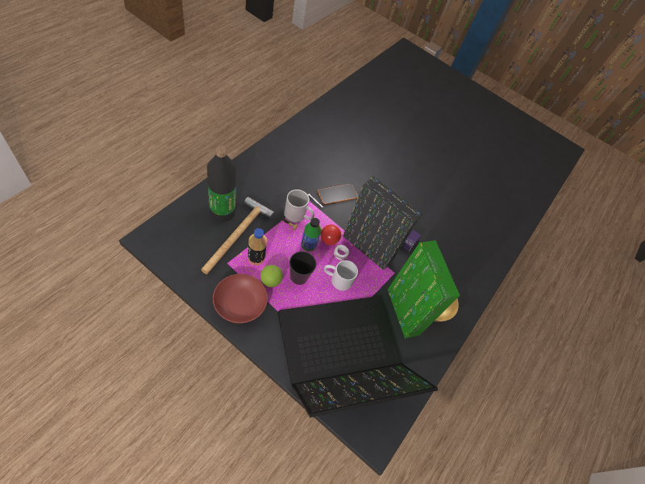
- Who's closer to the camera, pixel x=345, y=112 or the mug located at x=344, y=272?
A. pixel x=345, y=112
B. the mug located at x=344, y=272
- B
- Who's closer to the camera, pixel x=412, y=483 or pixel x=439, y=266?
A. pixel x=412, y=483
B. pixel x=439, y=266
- B
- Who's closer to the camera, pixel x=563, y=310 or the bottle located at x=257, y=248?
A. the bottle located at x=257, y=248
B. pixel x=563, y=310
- A
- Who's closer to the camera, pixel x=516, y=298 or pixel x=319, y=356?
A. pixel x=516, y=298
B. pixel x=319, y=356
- B
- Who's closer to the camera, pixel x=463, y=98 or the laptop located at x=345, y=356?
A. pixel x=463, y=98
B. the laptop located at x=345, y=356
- B
